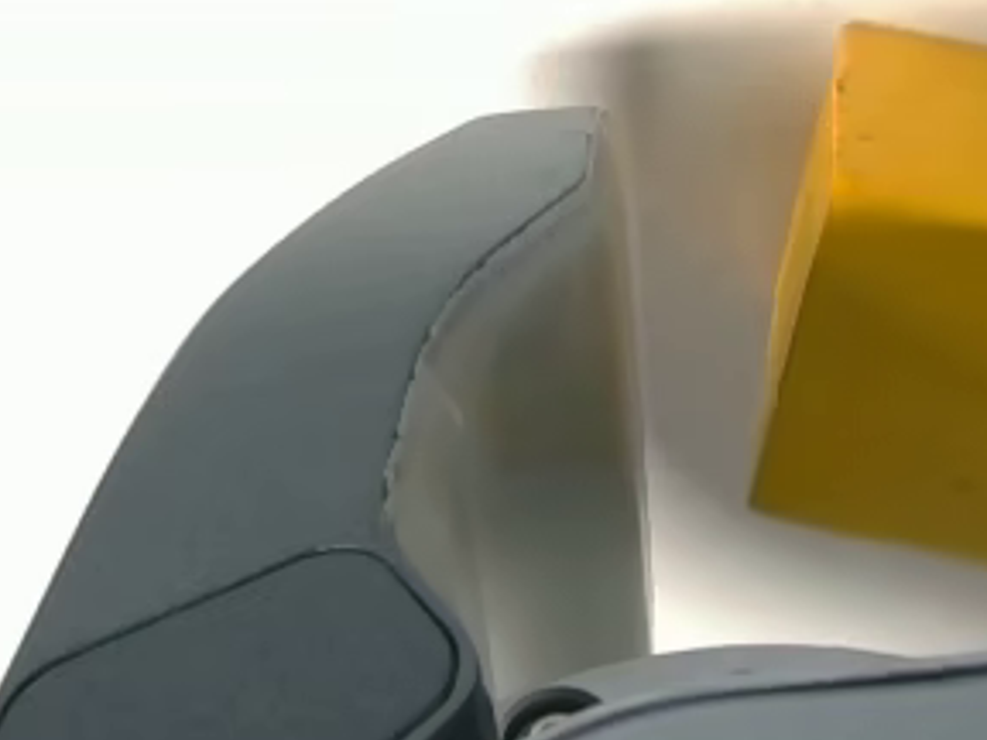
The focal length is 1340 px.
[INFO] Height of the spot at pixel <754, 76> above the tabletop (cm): 0.0
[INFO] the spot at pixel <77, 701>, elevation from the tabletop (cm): 10.1
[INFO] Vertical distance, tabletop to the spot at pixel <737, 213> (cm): 0.0
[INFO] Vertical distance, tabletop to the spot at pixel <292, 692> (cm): 9.9
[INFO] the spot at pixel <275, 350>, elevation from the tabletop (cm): 7.3
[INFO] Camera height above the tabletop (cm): 14.2
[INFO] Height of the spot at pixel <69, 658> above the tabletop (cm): 9.8
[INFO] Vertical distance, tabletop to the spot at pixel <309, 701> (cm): 10.0
